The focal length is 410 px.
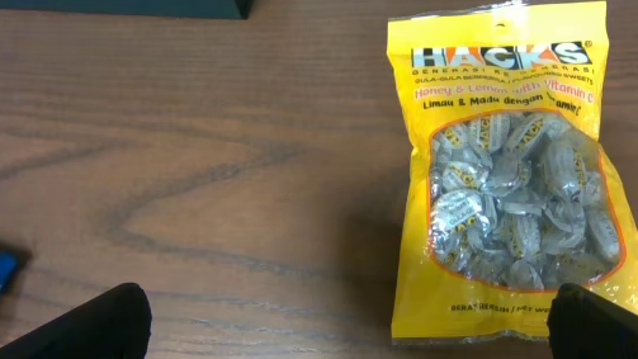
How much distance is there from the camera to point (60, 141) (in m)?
0.252

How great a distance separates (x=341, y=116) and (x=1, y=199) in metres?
0.197

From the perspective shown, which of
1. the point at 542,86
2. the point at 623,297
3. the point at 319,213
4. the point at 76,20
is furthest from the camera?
the point at 76,20

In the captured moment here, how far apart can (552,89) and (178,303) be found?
20.6cm

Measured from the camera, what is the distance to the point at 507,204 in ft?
0.571

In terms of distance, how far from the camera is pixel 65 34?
0.921ft

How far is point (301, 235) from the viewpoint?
21.1 centimetres

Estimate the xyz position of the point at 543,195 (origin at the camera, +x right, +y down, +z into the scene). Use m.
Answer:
(0.098, 0.007, 0.172)

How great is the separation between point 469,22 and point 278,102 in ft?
0.380

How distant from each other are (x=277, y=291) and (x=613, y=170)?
0.166m

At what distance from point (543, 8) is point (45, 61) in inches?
11.98

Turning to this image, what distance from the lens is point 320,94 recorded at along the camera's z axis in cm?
23.8

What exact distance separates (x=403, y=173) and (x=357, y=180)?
0.082ft

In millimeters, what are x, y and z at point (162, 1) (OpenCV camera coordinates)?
(-96, -110, 257)

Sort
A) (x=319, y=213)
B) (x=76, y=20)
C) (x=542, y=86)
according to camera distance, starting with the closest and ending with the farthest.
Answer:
1. (x=542, y=86)
2. (x=319, y=213)
3. (x=76, y=20)

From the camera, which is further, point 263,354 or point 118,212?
point 118,212

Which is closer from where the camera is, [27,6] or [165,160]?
[165,160]

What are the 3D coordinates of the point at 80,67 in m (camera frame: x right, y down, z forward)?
(-0.151, -0.071, 0.269)

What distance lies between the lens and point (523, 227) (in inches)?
6.73

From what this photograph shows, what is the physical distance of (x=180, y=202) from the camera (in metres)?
0.227

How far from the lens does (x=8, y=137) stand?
0.258 m

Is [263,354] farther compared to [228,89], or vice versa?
[228,89]

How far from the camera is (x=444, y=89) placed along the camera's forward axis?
193 mm
